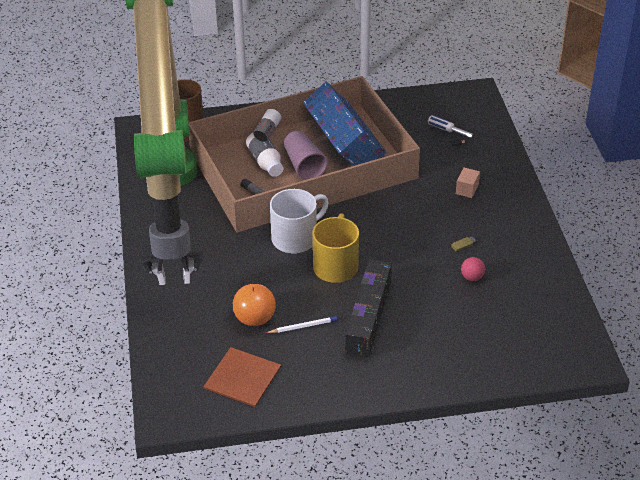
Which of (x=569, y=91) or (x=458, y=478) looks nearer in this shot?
(x=458, y=478)

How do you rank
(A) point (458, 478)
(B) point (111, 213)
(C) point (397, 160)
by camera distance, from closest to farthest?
(C) point (397, 160), (A) point (458, 478), (B) point (111, 213)

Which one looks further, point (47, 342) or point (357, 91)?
point (47, 342)

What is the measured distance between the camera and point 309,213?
2.215 m

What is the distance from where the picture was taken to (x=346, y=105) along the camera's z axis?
7.974ft

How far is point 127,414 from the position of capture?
112.79 inches

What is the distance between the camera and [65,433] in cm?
282.6

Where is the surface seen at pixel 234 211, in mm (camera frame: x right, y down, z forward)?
(-157, -52, 2270)

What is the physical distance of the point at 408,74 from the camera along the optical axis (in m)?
3.833

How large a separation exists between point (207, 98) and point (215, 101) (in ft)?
0.097

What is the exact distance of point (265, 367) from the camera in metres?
2.055

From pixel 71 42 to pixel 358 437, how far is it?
1.828 m

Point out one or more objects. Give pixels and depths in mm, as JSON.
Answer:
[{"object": "cup", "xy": [305, 156], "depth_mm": 2361}, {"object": "box", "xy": [368, 308], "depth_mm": 2092}]

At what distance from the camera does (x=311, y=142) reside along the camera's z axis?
2406mm

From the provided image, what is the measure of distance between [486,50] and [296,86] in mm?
630

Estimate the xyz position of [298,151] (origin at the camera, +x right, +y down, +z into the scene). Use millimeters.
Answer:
(-42, -171, 2381)

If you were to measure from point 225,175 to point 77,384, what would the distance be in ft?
2.620

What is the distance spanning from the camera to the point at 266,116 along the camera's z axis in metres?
2.418
